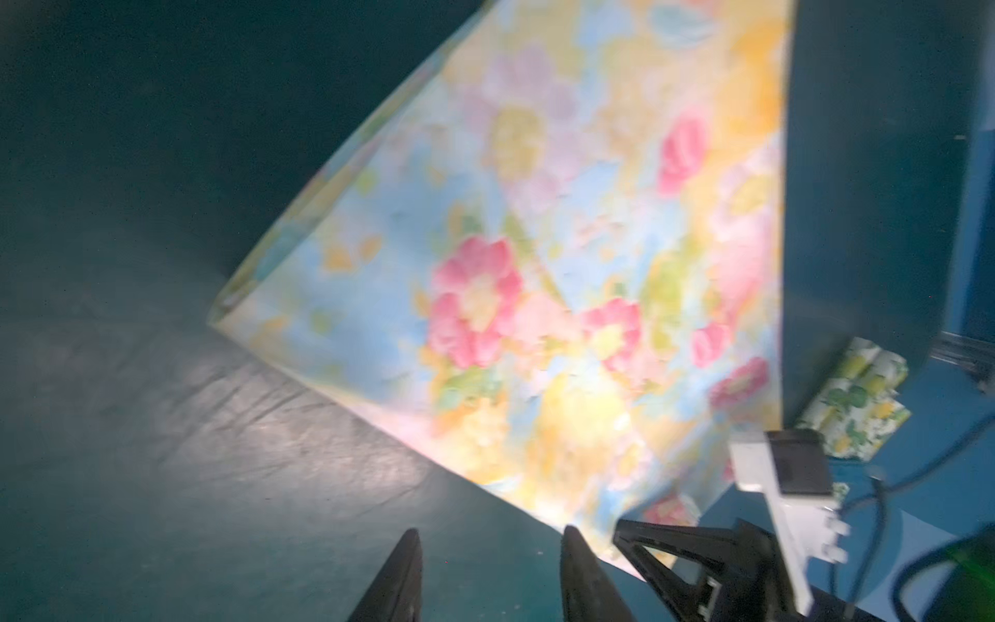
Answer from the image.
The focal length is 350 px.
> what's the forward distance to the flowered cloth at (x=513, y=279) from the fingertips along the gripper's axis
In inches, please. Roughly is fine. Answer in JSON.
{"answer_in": 3}
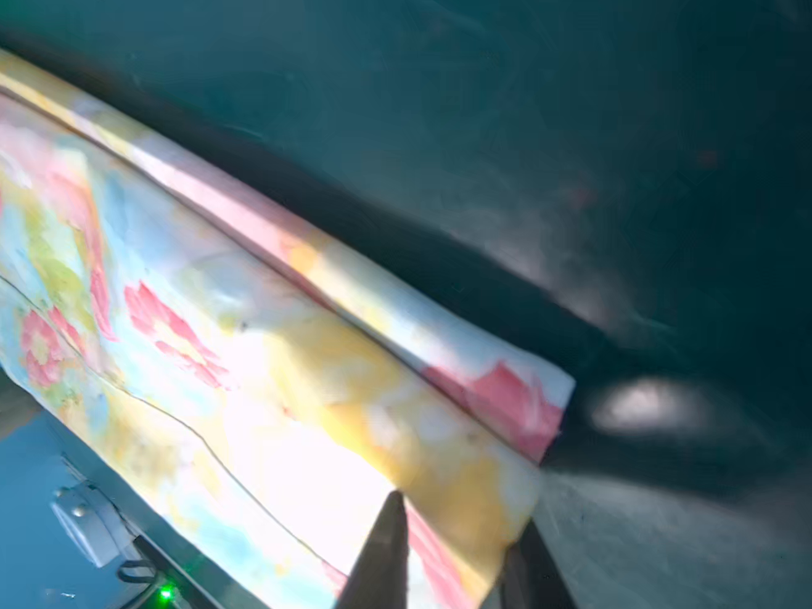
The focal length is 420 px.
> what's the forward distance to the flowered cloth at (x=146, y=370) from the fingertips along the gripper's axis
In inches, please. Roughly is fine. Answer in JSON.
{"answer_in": 3}
